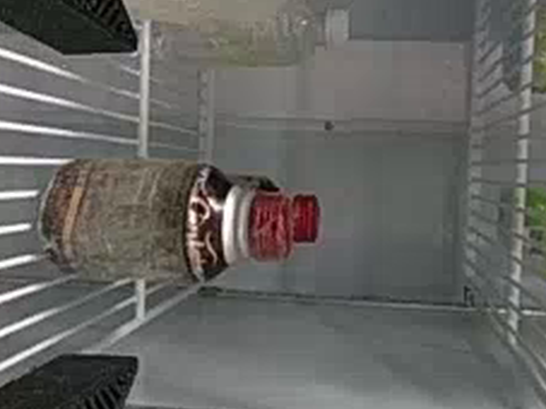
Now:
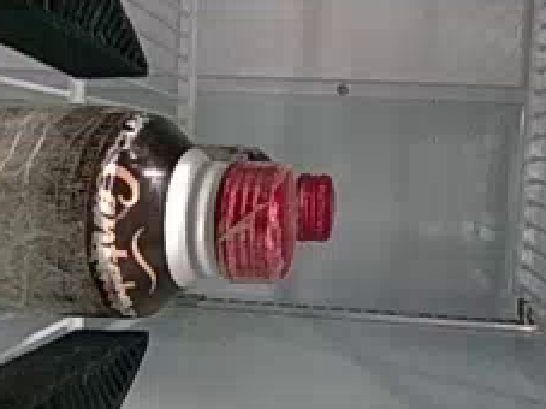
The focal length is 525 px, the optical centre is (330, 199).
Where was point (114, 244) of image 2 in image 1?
[196, 239]
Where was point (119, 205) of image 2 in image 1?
[199, 218]
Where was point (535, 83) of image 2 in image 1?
[473, 123]
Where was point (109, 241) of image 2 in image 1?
[194, 237]
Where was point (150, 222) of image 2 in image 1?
[214, 227]
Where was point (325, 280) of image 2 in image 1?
[317, 274]
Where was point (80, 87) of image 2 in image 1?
[144, 137]
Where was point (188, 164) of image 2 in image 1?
[234, 195]
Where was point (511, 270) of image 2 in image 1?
[459, 265]
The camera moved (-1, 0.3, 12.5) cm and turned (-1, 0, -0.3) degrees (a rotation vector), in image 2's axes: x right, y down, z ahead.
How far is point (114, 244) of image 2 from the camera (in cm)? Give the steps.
Same point in image 1: (196, 239)
Lens distortion: small
Without the rotation = (196, 239) rotated by (1, 0, 0.3) degrees = (196, 229)
Shift in x = 196 - 114 = 82 px
Pixels from centre = 196 - 330 = -134 px
Depth = (focal length · move right - pixels from centre · move ahead) / shift = (525 · (-1) - (-134) · 12.5) / 82 = (-525 - (-1675)) / 82 = 1150 / 82 = 14.0 cm
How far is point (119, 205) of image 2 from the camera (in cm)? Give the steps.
Same point in image 1: (199, 218)
Lens distortion: small
Without the rotation = (199, 218) rotated by (1, 0, 0.3) degrees = (199, 208)
Shift in x = 199 - 119 = 80 px
Pixels from centre = 199 - 330 = -131 px
Depth = (focal length · move right - pixels from centre · move ahead) / shift = (525 · (-1) - (-131) · 12.5) / 80 = (-525 - (-1637.5)) / 80 = 1112.5 / 80 = 13.9 cm
